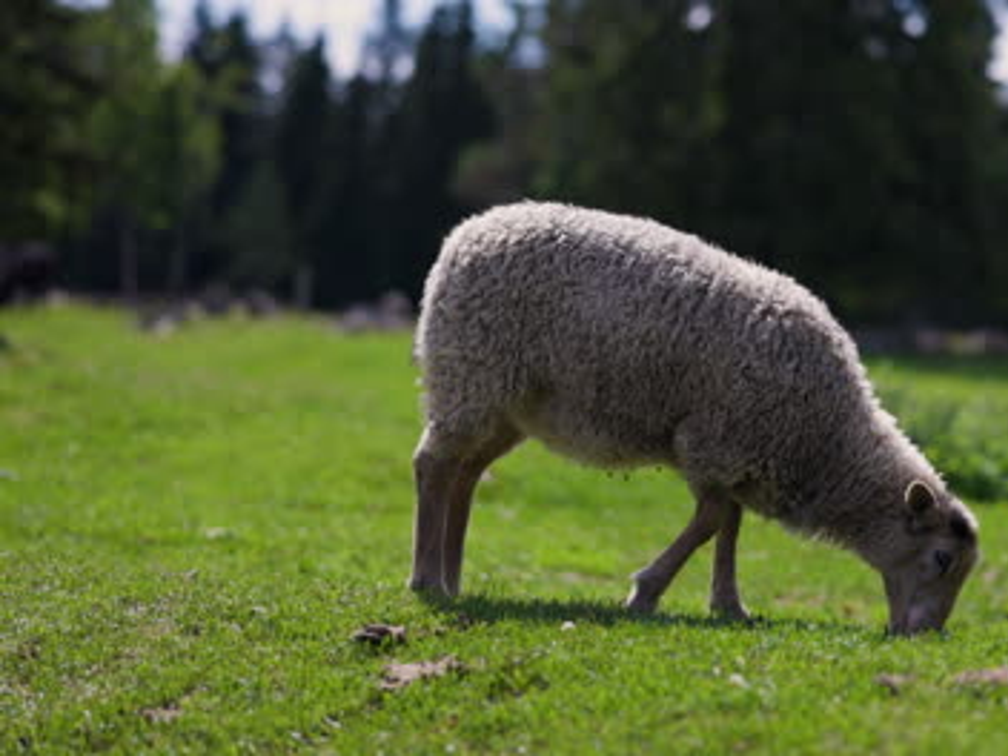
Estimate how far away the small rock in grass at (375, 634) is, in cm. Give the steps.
Endpoints: (352, 634), (406, 634)
True size ≈ 31.4 cm
Apparent size = 406 − 352 = 54 px
Focal length ≈ 1270 px
Depth = focal length × true size / apparent size = 1270 × 31.4 / 54 = 738.5 cm
